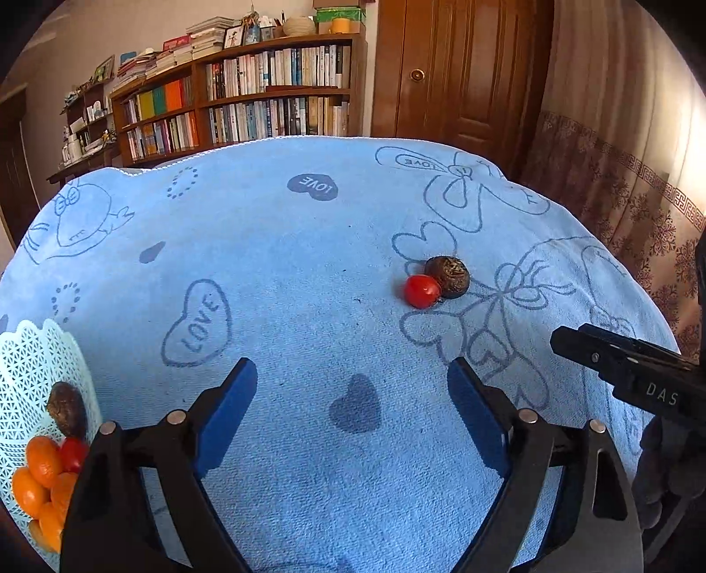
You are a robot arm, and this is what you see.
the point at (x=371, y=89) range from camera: 107.1cm.
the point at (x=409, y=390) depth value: 15.9cm.
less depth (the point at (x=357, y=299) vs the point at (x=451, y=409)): The point at (x=451, y=409).
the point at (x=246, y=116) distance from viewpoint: 109.1cm.
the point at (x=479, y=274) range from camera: 23.7cm.
